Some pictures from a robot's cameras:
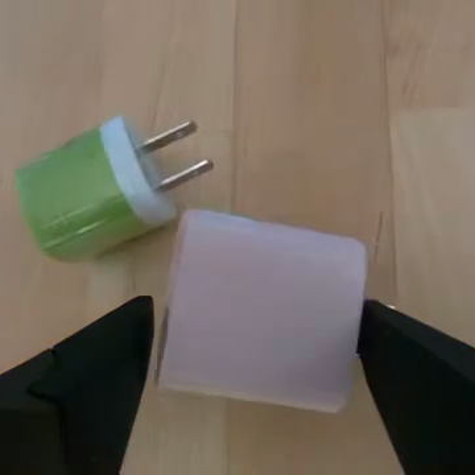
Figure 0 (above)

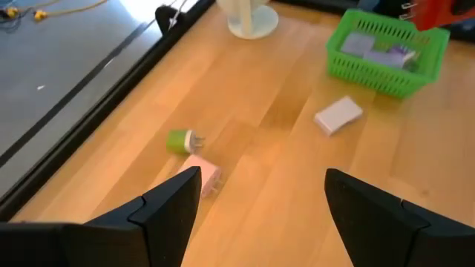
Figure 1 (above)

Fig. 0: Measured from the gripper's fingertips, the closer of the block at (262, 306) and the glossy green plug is the block.
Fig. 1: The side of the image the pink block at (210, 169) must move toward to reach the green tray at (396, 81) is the right.
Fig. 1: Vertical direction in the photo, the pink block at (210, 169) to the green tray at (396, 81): up.
